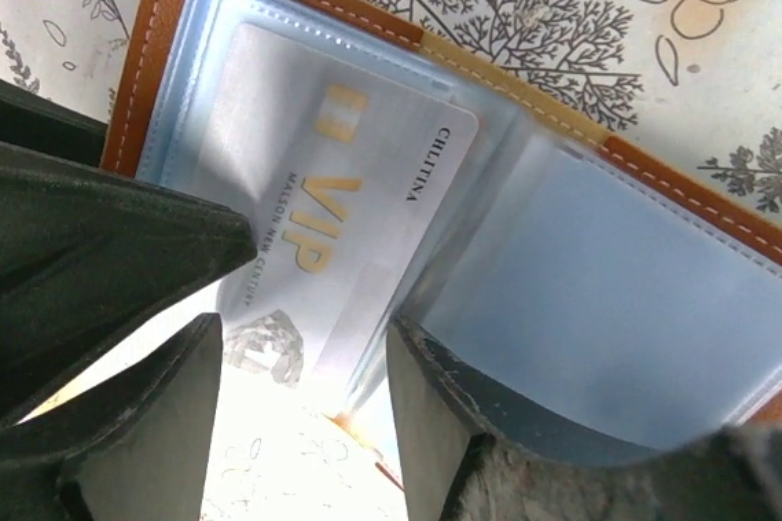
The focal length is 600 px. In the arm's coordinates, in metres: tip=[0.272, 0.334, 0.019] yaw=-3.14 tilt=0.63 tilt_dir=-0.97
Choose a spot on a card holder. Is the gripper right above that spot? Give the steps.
Card holder: at (671, 322)
Going straight down, the gripper lands at: (305, 325)
Error right in the picture ≈ 0.077 m
Error up in the picture ≈ 0.018 m
Picture right, in the arm's axes = (cos(yaw), sin(yaw)) = (cos(-3.14), sin(-3.14)) = (-1.000, -0.002)
Picture up, in the arm's axes = (-sin(yaw), cos(yaw)) = (0.002, -1.000)
Move = error right × picture right + error up × picture up = 0.077 × (-1.000, -0.002) + 0.018 × (0.002, -1.000) = (-0.077, -0.018) m
Target = tip + move = (0.272, 0.334) + (-0.077, -0.018) = (0.195, 0.316) m
Distance to move = √((-0.077)² + (-0.018)²) = 0.079 m
Lined up (within 0.02 m)? 0.079 ≥ 0.02, so no
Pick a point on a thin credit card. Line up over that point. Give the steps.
Thin credit card: at (331, 147)
Going straight down, the gripper lands at: (305, 325)
Error right in the picture ≈ 0.008 m
Error up in the picture ≈ 0.046 m
Picture right, in the arm's axes = (cos(yaw), sin(yaw)) = (cos(-3.14), sin(-3.14)) = (-1.000, -0.002)
Picture up, in the arm's axes = (-sin(yaw), cos(yaw)) = (0.002, -1.000)
Move = error right × picture right + error up × picture up = 0.008 × (-1.000, -0.002) + 0.046 × (0.002, -1.000) = (-0.008, -0.046) m
Target = tip + move = (0.272, 0.334) + (-0.008, -0.046) = (0.264, 0.288) m
Distance to move = √((-0.008)² + (-0.046)²) = 0.047 m
Lined up to begin with (within 0.02 m)? 0.047 ≥ 0.02, so no
